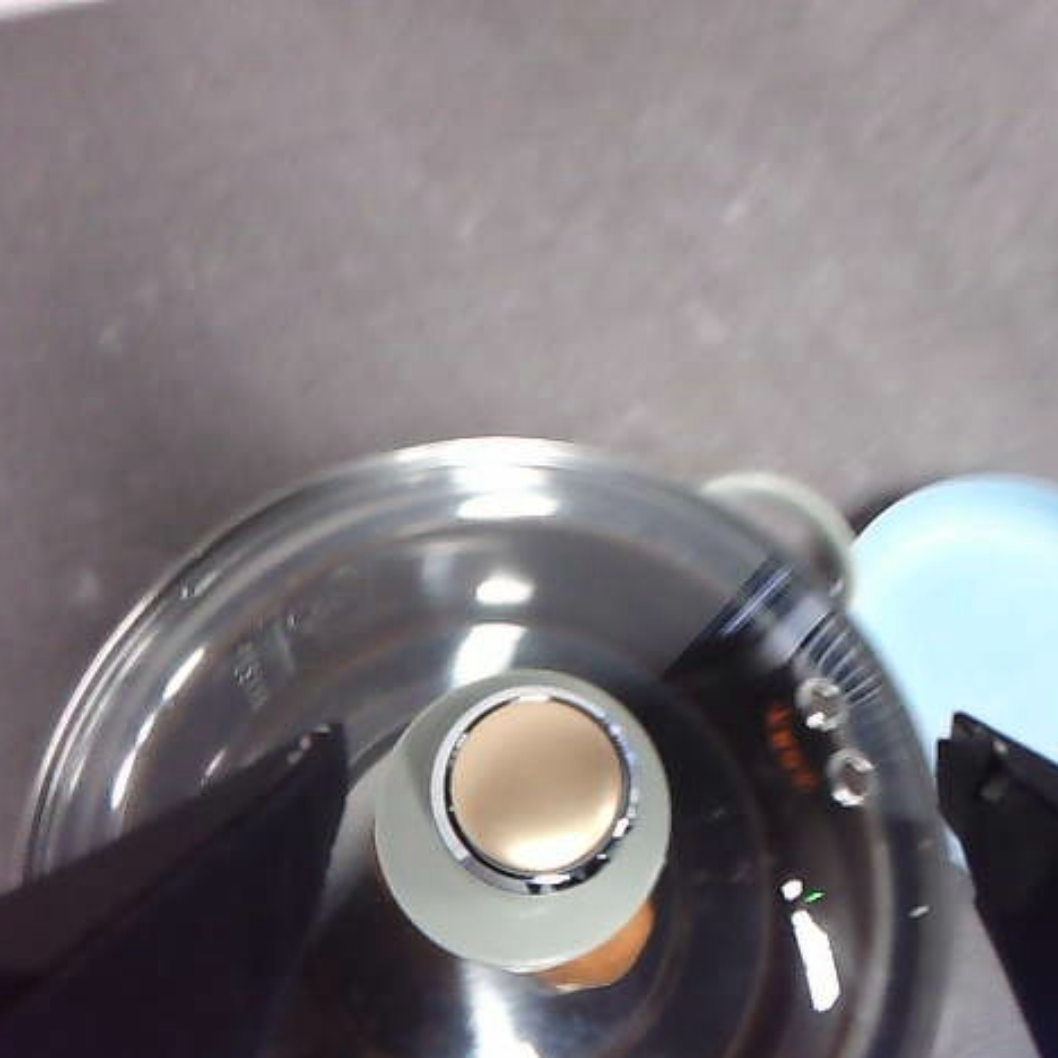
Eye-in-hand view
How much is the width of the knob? about 3.9 cm
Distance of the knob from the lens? about 22.9 cm
